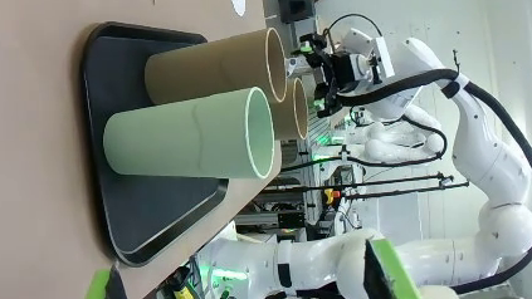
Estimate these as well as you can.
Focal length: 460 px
To drag the mint cup at column 216, row 136 across to the tan-brown cup at column 239, row 62, does it go up or down in the image? up
Is the mint cup at column 216, row 136 too wide for the fingers, given they open to 0.04 m? Yes or no? yes
